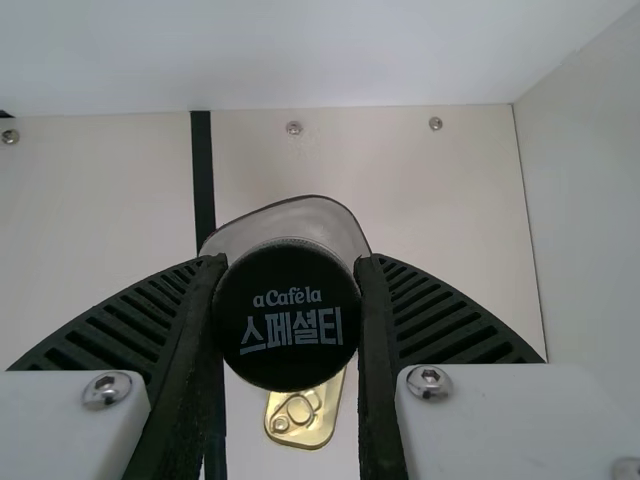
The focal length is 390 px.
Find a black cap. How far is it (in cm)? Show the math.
Location: (287, 300)
Edge pixels: (286, 240), (286, 391)
Apparent size = 391 − 240 = 151 px
True size ≈ 3.8 cm
Depth = focal length × true size ÷ apparent size = 390 × 3.8 ÷ 151 = 9.8 cm
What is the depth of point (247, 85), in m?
0.33
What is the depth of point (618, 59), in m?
0.28
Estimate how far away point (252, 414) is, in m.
0.34
